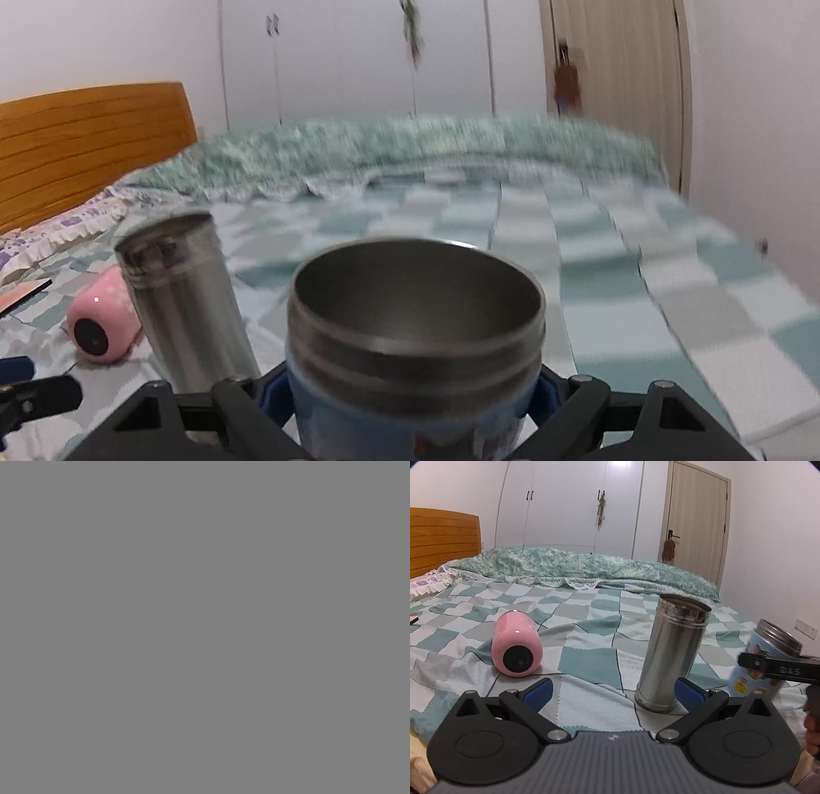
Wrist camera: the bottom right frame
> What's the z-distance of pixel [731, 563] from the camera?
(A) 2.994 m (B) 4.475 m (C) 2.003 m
(C) 2.003 m
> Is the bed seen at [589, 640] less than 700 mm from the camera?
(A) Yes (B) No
(A) Yes
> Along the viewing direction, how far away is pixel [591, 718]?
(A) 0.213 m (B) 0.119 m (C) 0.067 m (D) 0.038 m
(A) 0.213 m
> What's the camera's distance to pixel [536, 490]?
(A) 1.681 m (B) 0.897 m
(A) 1.681 m
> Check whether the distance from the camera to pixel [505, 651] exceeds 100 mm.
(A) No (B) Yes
(B) Yes
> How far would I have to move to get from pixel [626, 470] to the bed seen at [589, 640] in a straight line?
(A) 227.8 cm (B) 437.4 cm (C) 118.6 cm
(A) 227.8 cm
